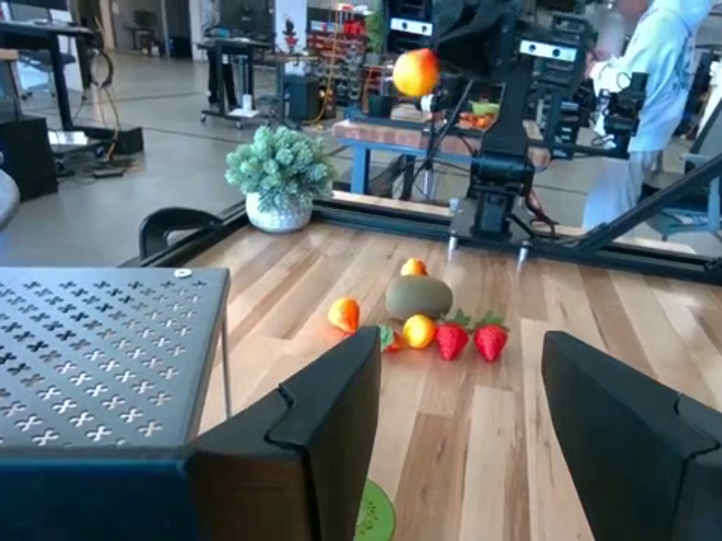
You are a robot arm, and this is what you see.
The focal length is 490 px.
Operator: Along the approach direction, how far must the gripper still advance to reach the perforated grey metal stand at (x=77, y=361)? (in millimetres) Just the number.
Robot: 81
Operator: To aim at the perforated grey metal stand at (x=77, y=361), where should the TCP go, across and up or down? (in millimetres) Just the number. Use signs: + is right and up.
Robot: (-155, -49)
Operator: In the image, to point at the orange fruit at (x=418, y=66), up or down for the end effector?
Robot: up
